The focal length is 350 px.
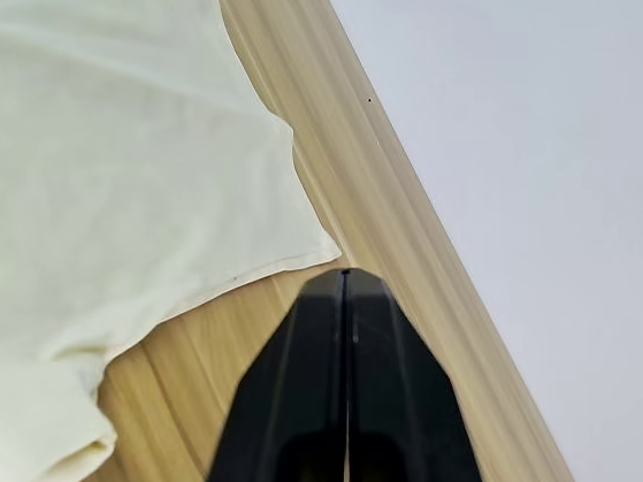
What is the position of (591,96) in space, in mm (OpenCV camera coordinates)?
(336, -180, 447)

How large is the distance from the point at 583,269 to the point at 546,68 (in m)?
0.269

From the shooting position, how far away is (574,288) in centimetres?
48.3

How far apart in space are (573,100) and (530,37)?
3.92 inches

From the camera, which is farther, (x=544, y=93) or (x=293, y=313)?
(x=544, y=93)

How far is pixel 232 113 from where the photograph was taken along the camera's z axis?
298 millimetres

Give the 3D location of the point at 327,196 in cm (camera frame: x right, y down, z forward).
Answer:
(0.6, -4.5, 35.4)

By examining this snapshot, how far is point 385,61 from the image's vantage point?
540 mm

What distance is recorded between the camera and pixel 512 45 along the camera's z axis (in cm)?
47.8

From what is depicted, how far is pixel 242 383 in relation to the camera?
6.1 centimetres

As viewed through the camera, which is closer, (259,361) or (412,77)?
(259,361)

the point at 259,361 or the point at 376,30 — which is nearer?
the point at 259,361

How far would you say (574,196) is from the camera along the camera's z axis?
1.538 ft

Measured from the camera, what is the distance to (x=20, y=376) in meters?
0.126

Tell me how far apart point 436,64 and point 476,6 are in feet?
0.276

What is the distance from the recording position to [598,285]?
0.471 meters

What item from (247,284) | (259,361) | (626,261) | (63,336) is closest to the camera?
(259,361)

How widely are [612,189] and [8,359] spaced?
59.4cm

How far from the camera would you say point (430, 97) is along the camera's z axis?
1.712 ft

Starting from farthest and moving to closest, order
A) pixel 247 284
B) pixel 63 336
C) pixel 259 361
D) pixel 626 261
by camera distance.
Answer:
pixel 626 261
pixel 247 284
pixel 63 336
pixel 259 361

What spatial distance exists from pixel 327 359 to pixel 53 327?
14.2 cm

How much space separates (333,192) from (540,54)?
1.136 feet

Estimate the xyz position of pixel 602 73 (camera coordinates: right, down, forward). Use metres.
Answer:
(0.343, -0.205, 0.438)
